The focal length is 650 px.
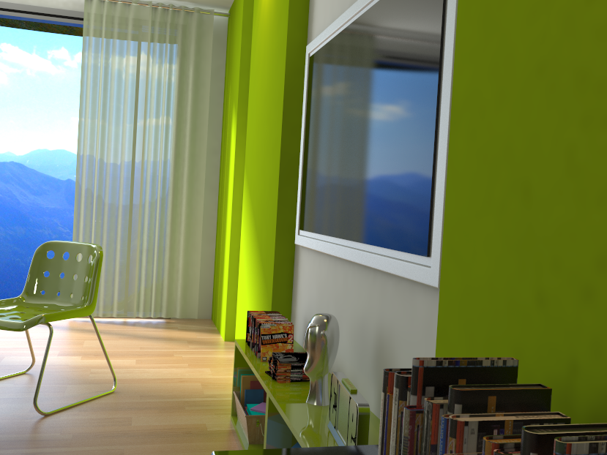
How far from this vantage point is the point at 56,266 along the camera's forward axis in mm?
3502

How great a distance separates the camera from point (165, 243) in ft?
17.7

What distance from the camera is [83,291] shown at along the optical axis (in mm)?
3382

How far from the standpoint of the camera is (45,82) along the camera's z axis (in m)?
11.0

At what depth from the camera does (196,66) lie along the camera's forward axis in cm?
535

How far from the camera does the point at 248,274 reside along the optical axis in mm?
3878

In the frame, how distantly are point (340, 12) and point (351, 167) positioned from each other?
2.43 ft

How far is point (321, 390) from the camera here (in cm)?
212

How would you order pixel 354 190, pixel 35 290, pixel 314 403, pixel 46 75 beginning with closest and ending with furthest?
pixel 314 403 → pixel 354 190 → pixel 35 290 → pixel 46 75

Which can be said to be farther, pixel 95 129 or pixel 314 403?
pixel 95 129

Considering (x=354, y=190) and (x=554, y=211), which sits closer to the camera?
(x=554, y=211)

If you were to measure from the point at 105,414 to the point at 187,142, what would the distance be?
2.80 metres

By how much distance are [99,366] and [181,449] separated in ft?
4.58

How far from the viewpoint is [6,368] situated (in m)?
3.72

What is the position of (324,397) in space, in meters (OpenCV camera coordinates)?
(0.07, 0.56, 2.12)

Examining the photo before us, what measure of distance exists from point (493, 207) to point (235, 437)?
1.98m

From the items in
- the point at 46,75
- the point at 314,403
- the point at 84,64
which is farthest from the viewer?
the point at 46,75

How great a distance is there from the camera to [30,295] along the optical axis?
349cm

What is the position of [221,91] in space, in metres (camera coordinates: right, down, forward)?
(-0.70, -1.16, 5.55)

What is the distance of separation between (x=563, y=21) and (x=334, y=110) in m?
1.52

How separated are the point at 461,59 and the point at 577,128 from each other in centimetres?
44

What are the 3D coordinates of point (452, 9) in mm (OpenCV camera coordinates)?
(366, -537, 1591)

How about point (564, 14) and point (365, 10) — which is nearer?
point (564, 14)
